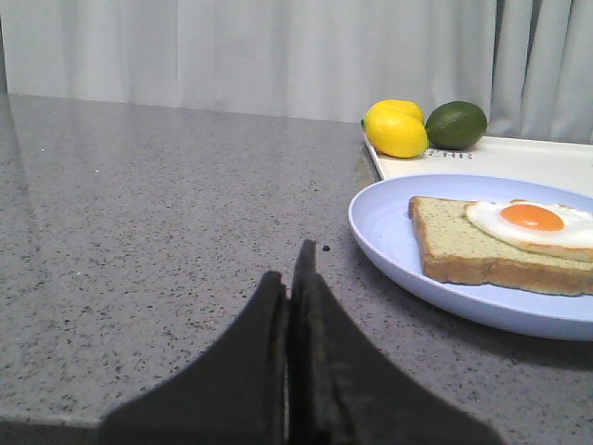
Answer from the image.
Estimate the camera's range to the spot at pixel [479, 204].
14.0 inches
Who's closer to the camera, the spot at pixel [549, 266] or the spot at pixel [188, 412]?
the spot at pixel [188, 412]
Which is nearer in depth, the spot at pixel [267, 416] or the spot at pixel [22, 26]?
the spot at pixel [267, 416]
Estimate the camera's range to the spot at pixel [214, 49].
28.5 inches
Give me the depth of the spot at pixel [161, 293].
10.8 inches
